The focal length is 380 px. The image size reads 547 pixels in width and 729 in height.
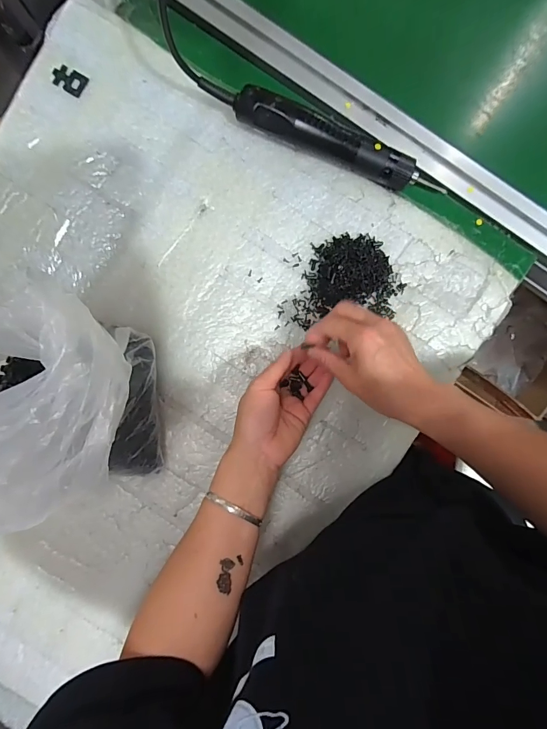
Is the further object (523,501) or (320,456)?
(320,456)

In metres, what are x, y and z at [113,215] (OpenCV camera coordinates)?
(-0.183, -0.170, 0.435)

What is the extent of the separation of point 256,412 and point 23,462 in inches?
7.22

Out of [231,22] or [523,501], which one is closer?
[523,501]

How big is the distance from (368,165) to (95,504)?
0.48 meters

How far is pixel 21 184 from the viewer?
437 millimetres

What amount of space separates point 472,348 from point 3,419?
17.29 inches

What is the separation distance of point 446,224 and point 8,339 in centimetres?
43.3

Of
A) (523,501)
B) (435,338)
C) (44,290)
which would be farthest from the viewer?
(435,338)

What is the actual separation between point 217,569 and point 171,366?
0.22m

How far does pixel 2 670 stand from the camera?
43.1 cm

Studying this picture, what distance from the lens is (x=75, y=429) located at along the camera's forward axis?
0.23m

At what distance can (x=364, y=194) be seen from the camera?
42.6 centimetres

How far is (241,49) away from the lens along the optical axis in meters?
0.44

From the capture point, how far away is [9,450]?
0.22 m

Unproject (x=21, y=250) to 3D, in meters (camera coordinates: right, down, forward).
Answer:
(-0.287, -0.130, 0.431)

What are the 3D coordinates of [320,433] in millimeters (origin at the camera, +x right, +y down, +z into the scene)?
(53, 79, 432)

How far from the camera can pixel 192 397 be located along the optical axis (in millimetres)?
432

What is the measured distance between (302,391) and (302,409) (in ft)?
0.07

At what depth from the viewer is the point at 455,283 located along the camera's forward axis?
1.406ft

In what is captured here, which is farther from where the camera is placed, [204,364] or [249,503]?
[204,364]

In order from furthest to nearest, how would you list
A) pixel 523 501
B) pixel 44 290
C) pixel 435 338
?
pixel 435 338 → pixel 523 501 → pixel 44 290

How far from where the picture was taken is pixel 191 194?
1.420 ft
